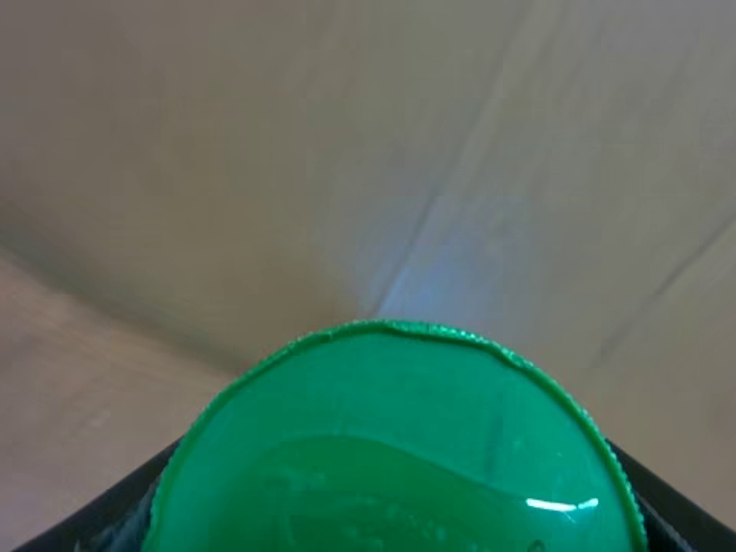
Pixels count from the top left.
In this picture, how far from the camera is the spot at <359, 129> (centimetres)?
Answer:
27.7 centimetres
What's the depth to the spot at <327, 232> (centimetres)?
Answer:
32.2 centimetres
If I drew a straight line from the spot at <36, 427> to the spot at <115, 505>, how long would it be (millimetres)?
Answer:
365 millimetres
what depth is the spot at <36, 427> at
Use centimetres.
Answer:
36.2 centimetres
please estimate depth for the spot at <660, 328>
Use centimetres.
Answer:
28.3 centimetres
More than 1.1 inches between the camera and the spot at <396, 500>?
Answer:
yes
